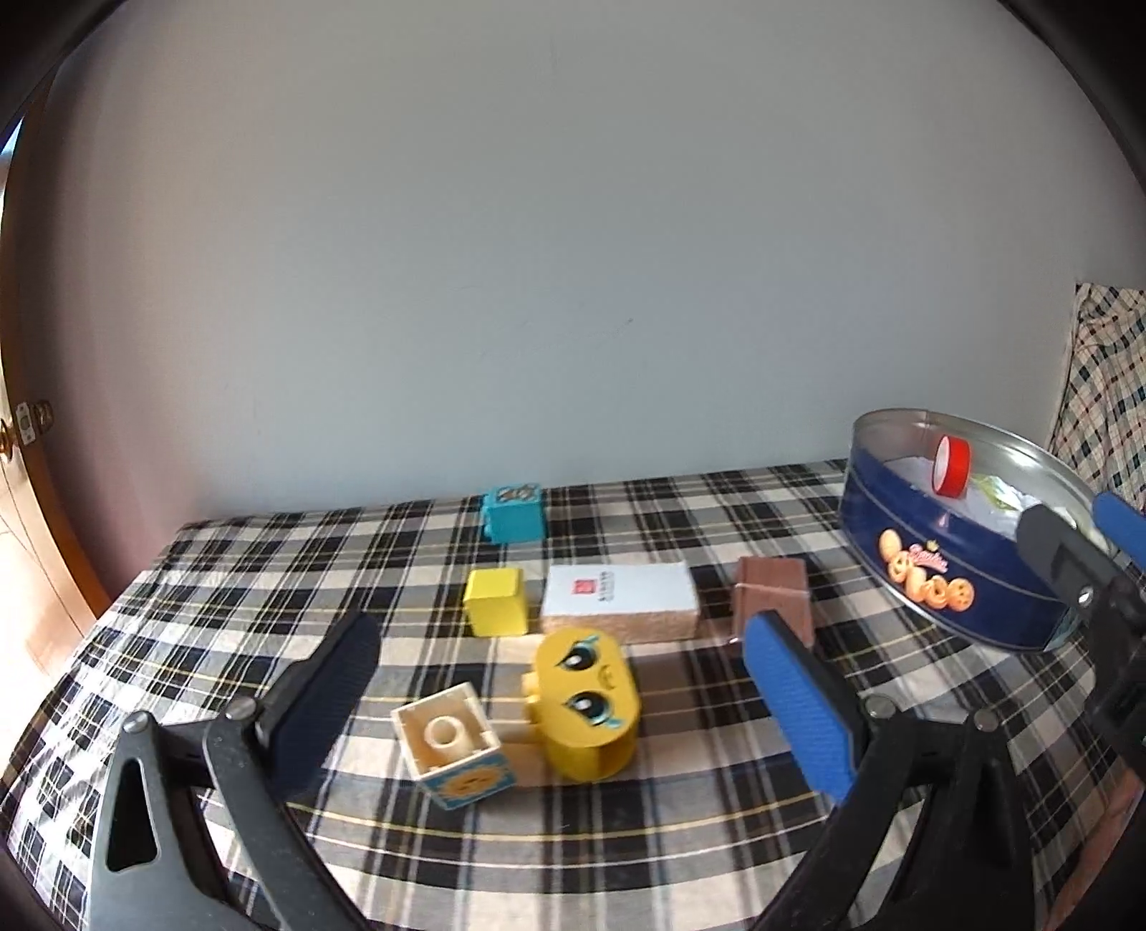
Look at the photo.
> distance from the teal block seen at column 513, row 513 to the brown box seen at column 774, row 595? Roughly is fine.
approx. 18 cm
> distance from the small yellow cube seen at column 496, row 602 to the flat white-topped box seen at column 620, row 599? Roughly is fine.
approx. 6 cm
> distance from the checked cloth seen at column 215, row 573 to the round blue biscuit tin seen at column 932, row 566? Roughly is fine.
approx. 52 cm
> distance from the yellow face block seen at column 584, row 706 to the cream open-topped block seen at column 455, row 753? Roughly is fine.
approx. 5 cm
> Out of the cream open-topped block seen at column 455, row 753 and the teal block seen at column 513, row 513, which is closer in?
the cream open-topped block
